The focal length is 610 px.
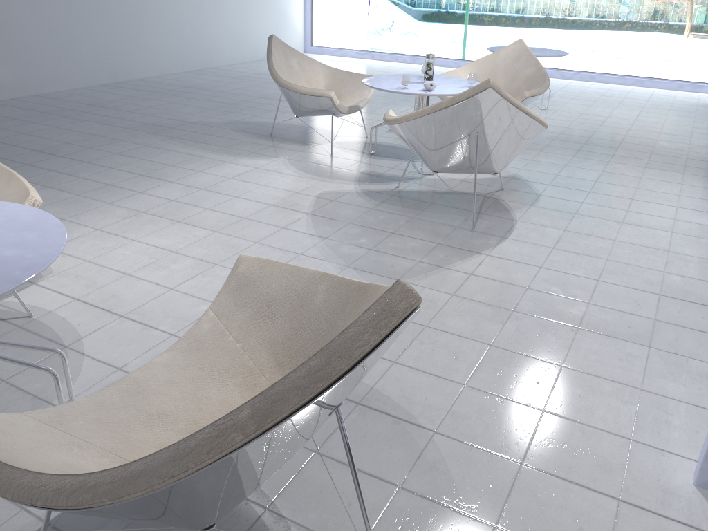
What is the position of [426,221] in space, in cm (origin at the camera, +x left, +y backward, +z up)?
(-39, -328, 23)

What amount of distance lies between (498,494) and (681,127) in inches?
207

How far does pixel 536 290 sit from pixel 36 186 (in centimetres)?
287

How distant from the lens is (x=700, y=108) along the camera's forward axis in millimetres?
6643

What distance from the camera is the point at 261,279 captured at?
64.6 inches

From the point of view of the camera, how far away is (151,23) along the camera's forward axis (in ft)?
23.5

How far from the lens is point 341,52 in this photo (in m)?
9.74

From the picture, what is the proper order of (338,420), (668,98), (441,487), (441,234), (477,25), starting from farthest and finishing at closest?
(477,25)
(668,98)
(441,234)
(441,487)
(338,420)

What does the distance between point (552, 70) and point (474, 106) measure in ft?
20.0

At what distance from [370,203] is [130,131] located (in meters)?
2.41

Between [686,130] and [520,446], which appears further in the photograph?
[686,130]

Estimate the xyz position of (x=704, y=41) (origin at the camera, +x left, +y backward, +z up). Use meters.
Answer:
(-5.01, -8.76, 3.20)

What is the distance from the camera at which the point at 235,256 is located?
279cm

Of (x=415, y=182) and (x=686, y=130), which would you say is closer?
(x=415, y=182)

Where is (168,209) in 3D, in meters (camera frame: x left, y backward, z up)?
(1.01, -3.32, 0.31)

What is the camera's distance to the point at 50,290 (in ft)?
8.02

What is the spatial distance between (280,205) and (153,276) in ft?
3.35

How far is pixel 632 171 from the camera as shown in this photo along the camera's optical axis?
14.1 feet

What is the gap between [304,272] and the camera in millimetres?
1609

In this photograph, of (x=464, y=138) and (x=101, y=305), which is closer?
(x=101, y=305)

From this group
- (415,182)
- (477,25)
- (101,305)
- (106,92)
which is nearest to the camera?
(101,305)

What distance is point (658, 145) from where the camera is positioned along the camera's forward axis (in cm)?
502

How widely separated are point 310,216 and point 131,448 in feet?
7.05
